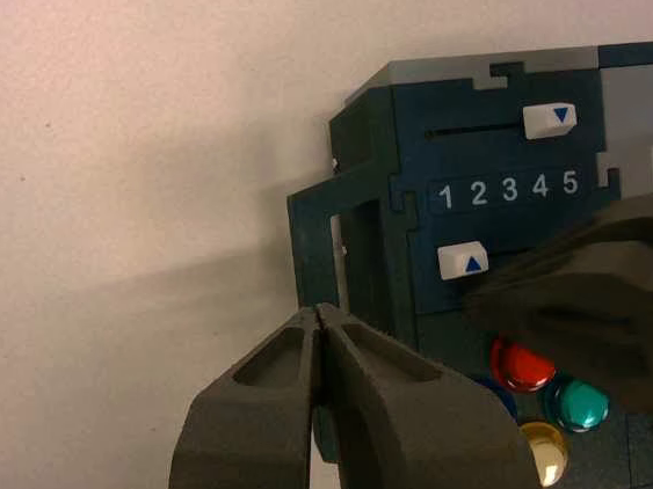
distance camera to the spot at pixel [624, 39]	13.2 in
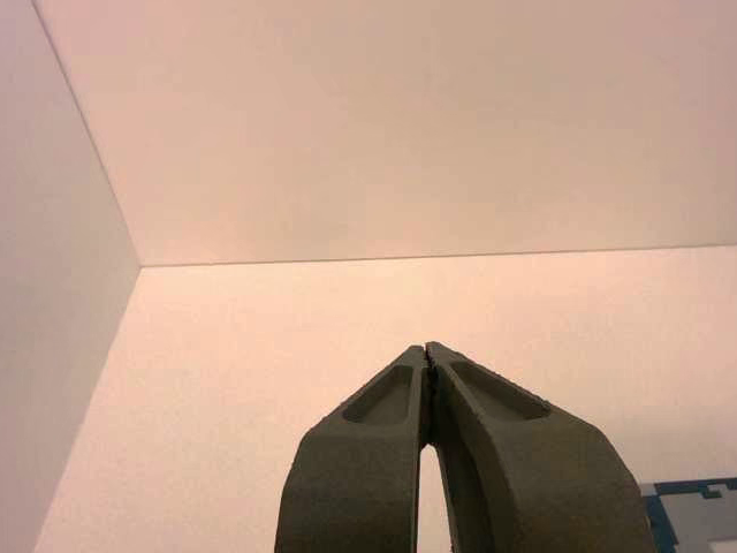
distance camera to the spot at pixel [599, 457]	2.8 in
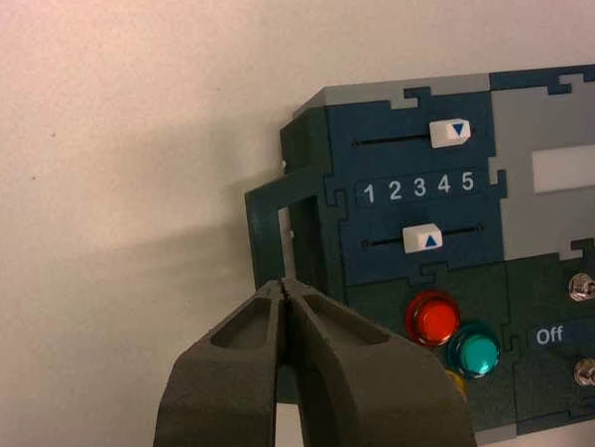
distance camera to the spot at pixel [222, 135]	12.0 in
